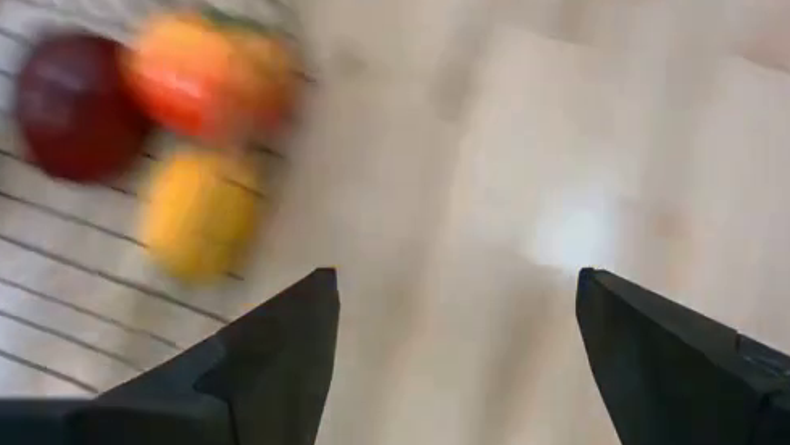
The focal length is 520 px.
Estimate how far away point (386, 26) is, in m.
0.316
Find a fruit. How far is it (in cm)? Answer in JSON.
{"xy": [83, 121], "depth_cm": 26.3}
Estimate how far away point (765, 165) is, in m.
0.279
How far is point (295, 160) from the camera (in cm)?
31.2
